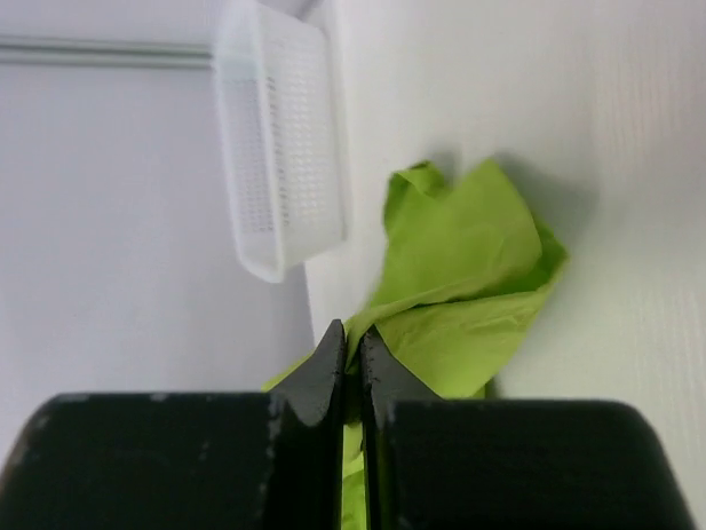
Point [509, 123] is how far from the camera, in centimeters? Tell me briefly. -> Approximately 32.5cm.
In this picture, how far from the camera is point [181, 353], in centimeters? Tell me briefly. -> Maybe 75.9cm.
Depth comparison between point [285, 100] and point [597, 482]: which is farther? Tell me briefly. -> Point [285, 100] is farther.
